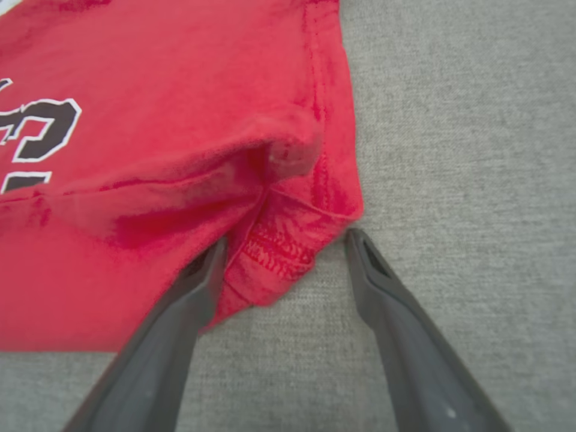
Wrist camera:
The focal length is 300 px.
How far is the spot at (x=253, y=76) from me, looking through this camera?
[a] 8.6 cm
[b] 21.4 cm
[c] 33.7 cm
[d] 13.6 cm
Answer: [d]
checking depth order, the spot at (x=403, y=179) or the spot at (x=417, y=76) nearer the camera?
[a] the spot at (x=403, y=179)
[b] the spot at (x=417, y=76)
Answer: [a]
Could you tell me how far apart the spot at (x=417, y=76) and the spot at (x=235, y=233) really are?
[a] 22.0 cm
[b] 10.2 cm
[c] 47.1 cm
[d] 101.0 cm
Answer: [b]
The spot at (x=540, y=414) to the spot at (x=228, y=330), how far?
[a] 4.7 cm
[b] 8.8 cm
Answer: [b]
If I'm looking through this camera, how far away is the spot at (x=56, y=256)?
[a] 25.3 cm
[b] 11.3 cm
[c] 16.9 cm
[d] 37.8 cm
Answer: [b]
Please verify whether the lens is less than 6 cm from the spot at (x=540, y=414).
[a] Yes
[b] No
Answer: [b]
